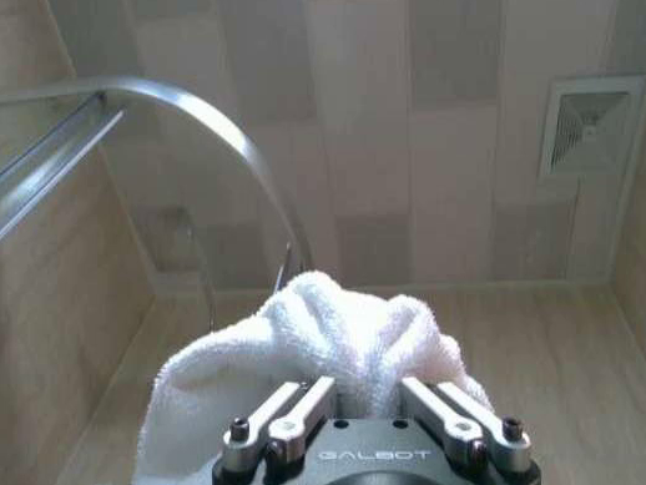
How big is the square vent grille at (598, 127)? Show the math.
Physical size ~ 28.8 cm
Edge pixels: (546, 122), (632, 131)
Size in pixels = sqrt((632 - 546)**2 + (131 - 122)**2) = 86 px
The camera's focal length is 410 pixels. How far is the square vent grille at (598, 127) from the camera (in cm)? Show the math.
Distance = focal length * physical size / size in pixels = 410 * 28.8 / 86 = 137.3 cm
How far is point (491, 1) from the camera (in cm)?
126.6
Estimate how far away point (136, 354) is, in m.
1.725
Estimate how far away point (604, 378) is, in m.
1.407
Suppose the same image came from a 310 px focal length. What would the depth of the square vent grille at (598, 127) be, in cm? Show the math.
Distance = focal length * physical size / size in pixels = 310 * 28.8 / 86 = 103.8 cm
